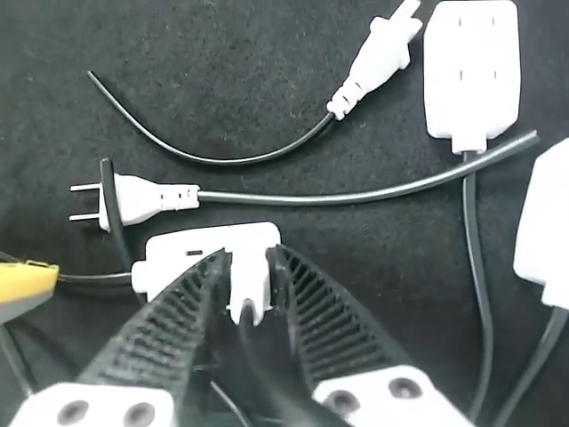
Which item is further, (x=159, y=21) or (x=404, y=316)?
(x=159, y=21)

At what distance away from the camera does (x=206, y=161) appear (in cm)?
16.9

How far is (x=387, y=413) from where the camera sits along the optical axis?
0.239 feet

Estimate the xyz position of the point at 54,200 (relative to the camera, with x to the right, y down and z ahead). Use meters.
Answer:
(-0.098, -0.003, 0.177)

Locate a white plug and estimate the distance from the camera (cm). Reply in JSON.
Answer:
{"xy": [251, 283], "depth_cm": 12.4}

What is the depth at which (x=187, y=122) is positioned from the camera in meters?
0.177

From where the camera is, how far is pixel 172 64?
18.3 centimetres

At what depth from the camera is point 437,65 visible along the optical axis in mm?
156

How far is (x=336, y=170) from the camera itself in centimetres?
16.4

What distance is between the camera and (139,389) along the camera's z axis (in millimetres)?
76

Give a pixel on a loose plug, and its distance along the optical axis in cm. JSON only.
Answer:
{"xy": [133, 201], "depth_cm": 16.1}

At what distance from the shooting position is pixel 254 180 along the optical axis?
16.8 centimetres

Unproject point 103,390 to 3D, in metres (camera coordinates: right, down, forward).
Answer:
(-0.033, 0.034, 0.076)

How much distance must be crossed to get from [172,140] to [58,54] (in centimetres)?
7.5

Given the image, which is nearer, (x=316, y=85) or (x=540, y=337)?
(x=540, y=337)

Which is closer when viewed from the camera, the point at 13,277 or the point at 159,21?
the point at 13,277

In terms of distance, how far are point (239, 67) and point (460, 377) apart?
0.151 metres

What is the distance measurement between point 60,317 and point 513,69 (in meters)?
0.199

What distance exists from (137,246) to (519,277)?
0.148m

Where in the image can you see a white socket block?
[192, 256]
